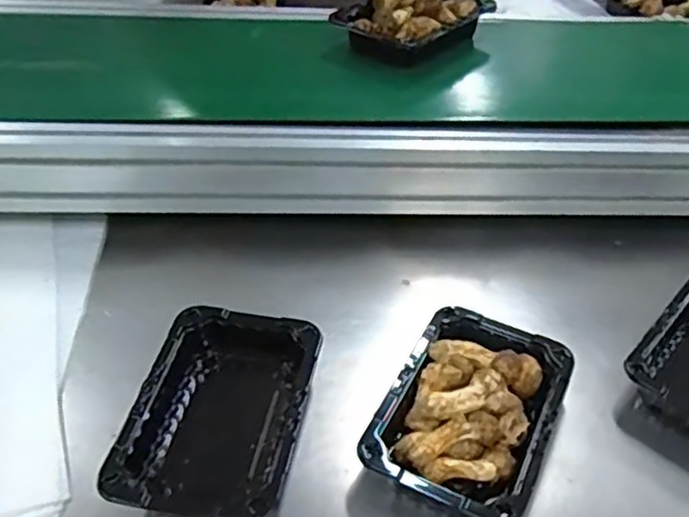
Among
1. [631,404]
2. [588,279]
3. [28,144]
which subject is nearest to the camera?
[631,404]

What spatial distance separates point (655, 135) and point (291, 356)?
43.3 cm

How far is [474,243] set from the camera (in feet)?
2.469

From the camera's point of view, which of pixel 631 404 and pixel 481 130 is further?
pixel 481 130

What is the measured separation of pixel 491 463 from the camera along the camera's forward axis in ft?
1.650

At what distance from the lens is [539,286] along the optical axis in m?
0.731

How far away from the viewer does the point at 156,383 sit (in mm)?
544

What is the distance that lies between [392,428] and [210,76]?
589 mm

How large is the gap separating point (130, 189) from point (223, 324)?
20.0 cm

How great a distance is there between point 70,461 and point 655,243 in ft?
2.070

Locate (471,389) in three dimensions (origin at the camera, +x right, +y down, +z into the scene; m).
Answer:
(0.100, 0.103, 0.529)

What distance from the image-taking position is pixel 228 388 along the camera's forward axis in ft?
1.961

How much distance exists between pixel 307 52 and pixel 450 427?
0.516 metres

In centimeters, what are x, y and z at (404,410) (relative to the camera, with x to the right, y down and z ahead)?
(4.9, 12.3, 54.9)

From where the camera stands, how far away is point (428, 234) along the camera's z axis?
2.498ft

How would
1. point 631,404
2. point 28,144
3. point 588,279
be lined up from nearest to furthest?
point 631,404
point 28,144
point 588,279

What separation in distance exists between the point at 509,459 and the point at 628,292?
0.311 meters

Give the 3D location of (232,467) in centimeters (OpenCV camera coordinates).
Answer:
(-8.7, 16.2, 52.7)

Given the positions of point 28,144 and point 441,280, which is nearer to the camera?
point 28,144

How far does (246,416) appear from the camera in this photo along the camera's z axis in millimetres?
566

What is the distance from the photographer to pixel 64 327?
64.8cm

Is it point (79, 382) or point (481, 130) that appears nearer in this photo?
point (79, 382)

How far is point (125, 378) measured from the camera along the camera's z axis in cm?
61.3
